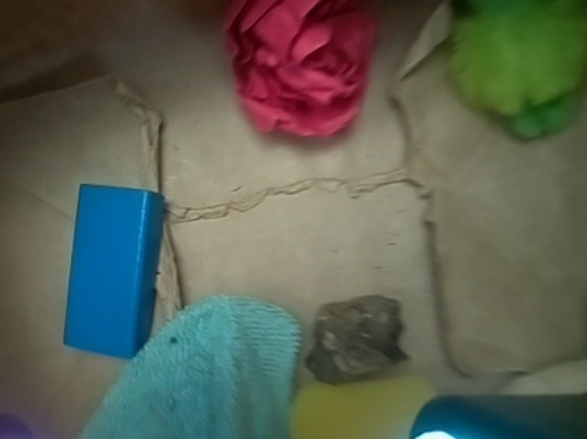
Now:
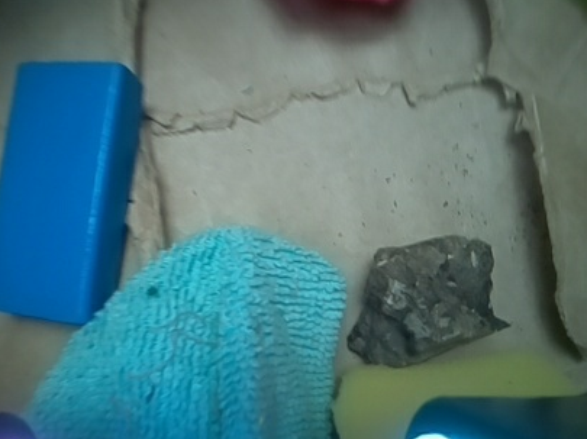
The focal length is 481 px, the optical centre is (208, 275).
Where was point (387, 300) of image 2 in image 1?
[325, 343]
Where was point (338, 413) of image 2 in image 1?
[293, 413]
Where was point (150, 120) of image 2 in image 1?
[169, 213]
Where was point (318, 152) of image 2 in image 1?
[286, 232]
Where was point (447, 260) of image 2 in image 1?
[364, 318]
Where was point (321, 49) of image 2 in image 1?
[289, 158]
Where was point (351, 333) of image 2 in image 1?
[308, 357]
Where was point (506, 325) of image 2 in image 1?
[408, 358]
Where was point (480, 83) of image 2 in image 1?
[404, 180]
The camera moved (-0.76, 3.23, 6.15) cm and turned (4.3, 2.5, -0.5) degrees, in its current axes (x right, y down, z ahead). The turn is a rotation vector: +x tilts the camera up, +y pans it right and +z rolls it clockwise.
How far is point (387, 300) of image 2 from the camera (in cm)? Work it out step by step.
Same point in image 1: (325, 343)
Lens distortion: small
Corrected for the turn = (325, 343) rotated by (-4.3, -2.5, 0.5) degrees = (304, 380)
Shift in x = 304 − 387 = -83 px
Pixels from centre = 304 − 208 = 96 px
Depth = (focal length × move right − pixels from centre × move ahead) ÷ shift = (481 × (-0.76) − 96 × 6.15) ÷ (-83) = (-365.56 − 590.4) ÷ (-83) = -955.96 ÷ (-83) = 11.5 cm
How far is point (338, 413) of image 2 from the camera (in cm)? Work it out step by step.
Same point in image 1: (293, 413)
Lens distortion: small
Corrected for the turn = (293, 413) rotated by (-4.3, -2.5, 0.5) degrees = (272, 453)
Shift in x = 272 − 338 = -66 px
Pixels from centre = 272 − 208 = 64 px
Depth = (focal length × move right − pixels from centre × move ahead) ÷ shift = (481 × (-0.76) − 64 × 6.15) ÷ (-66) = (-365.56 − 393.6) ÷ (-66) = -759.16 ÷ (-66) = 11.5 cm
